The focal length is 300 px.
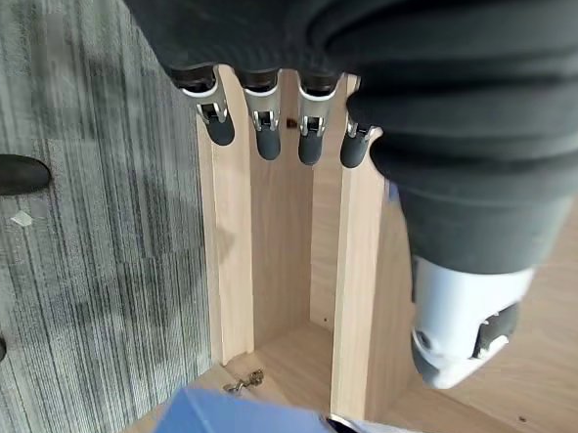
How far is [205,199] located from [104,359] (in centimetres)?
41.5

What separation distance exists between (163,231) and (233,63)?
0.69 metres

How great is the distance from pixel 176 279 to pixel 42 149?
36.9 cm

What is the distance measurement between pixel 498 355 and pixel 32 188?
916mm

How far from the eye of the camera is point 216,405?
0.341 feet

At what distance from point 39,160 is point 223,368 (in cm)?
60.1

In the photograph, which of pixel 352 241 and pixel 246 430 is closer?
pixel 246 430

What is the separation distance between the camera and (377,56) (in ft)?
0.17

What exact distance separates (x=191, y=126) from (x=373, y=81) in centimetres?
72.2

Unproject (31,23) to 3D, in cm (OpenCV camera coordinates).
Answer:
(-42.0, -31.4, 51.1)

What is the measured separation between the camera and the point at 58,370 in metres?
0.59

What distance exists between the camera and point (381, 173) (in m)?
0.06

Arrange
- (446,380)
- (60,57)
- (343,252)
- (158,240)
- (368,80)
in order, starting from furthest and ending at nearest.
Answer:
(158,240), (60,57), (343,252), (446,380), (368,80)

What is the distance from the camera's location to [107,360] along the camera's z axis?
25.80 inches

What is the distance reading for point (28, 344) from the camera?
55.6 cm

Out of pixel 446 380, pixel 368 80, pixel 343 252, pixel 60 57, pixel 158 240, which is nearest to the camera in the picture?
pixel 368 80

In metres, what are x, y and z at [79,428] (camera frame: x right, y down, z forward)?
(-0.453, 0.460, 0.633)

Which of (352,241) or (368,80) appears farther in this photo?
(352,241)

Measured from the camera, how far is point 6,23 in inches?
19.28

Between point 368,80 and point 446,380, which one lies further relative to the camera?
point 446,380

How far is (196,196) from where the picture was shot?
2.435 feet

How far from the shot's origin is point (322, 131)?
7.11 inches

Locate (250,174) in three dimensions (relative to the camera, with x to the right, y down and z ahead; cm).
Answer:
(-9.3, -10.2, 74.6)
